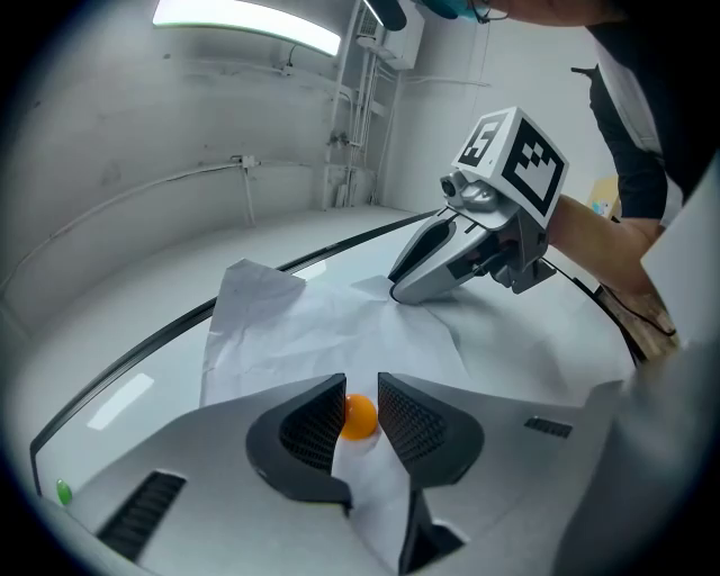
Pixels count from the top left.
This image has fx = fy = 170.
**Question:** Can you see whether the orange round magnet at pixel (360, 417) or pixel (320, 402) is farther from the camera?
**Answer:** the orange round magnet at pixel (360, 417)

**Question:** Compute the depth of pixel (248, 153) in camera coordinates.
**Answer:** 101.5 cm

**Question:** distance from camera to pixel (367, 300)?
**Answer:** 17.0 cm

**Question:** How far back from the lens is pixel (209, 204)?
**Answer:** 93.9 cm

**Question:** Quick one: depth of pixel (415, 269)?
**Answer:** 15.1 cm

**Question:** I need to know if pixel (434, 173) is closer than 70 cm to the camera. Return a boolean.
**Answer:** false

